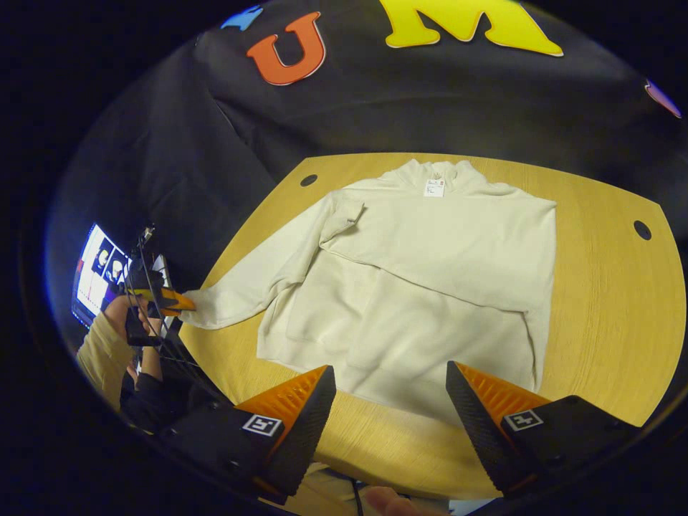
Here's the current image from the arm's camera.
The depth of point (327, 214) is 18.4 inches.
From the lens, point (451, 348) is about 9.3 inches away.
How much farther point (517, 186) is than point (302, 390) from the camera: 9.7 inches.
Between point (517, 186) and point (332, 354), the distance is 19.5 inches.
